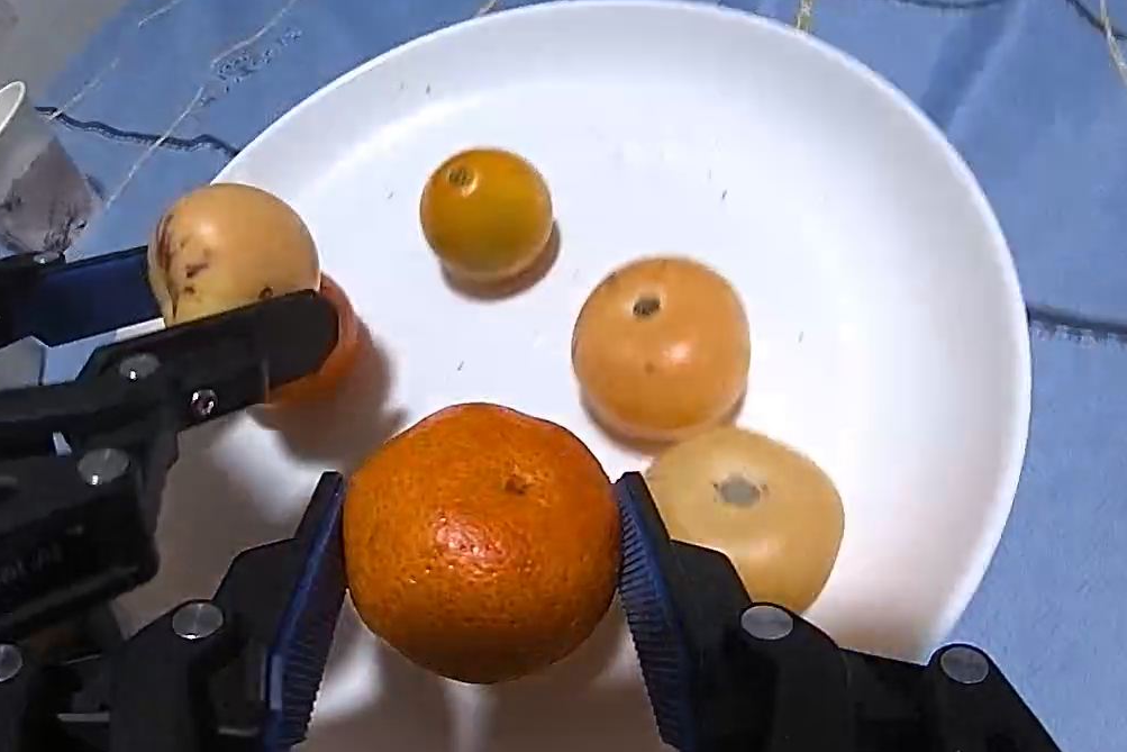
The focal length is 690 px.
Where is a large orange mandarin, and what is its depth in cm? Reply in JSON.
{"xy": [482, 521], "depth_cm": 9.3}
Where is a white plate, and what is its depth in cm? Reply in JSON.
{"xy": [714, 135], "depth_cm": 20.9}
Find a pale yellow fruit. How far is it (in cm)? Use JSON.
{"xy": [227, 246], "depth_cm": 13.2}
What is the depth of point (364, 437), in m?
0.191
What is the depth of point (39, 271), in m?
0.135
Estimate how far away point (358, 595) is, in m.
0.099
